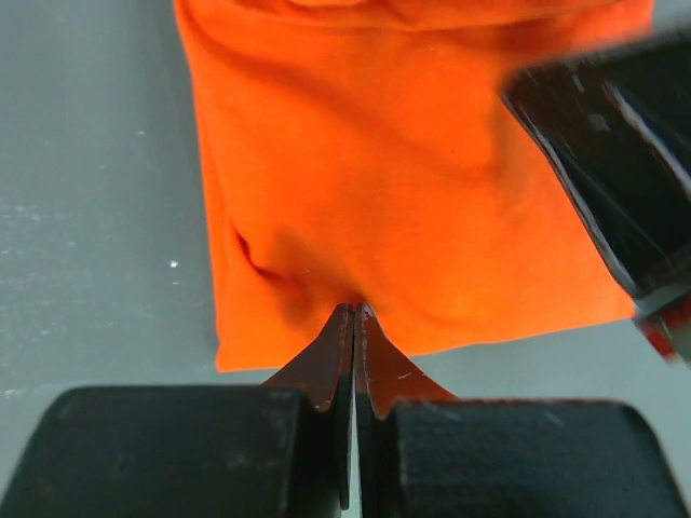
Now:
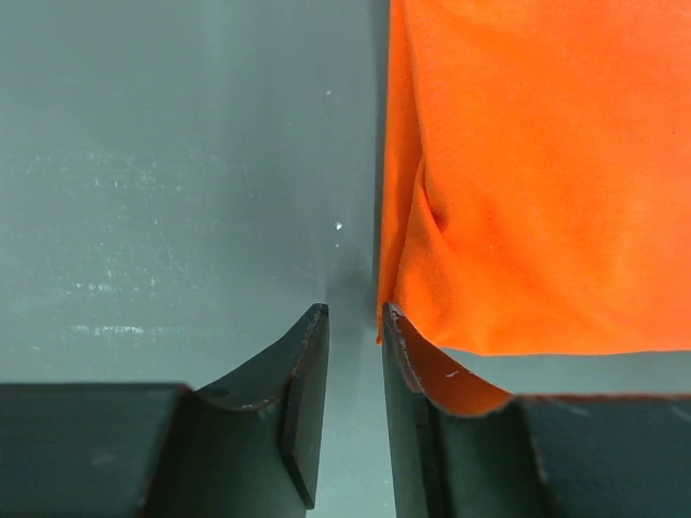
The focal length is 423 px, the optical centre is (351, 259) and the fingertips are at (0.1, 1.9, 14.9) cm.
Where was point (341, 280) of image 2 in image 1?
[184, 316]
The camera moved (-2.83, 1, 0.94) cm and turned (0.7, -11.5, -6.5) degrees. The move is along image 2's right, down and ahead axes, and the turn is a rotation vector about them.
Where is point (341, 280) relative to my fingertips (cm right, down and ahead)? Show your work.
Match in image 1: (184, 316)
Lens distortion: small
With the camera's turn undone = (184, 316) rotated by (-0.7, 11.5, 6.5) degrees = (271, 304)
Disparity in x = 271 − 341 = -70 px
Pixels from centre = 271 − 351 = -80 px
Depth = (focal length × move right − pixels from centre × move ahead) ÷ disparity = (423 × (-2.83) − (-80) × 0.94) ÷ (-70) = (-1197.09 − (-75.2)) ÷ (-70) = -1121.89 ÷ (-70) = 16.0 cm
Right of the camera = (x − centre x) × depth ÷ focal length = (341 − 351) × 16.0 ÷ 423 = -0.4 cm
Down from the camera = (y − centre y) × depth ÷ focal length = (280 − 259) × 16.0 ÷ 423 = 0.8 cm
From the fingertips = (right, down, depth) − fingertips = (-0.4, 0.8, 16.0) − (0.1, 1.9, 14.9) = (-0.5, -1.1, 1.1) cm
If I closed now, would that point be between the fingertips? no
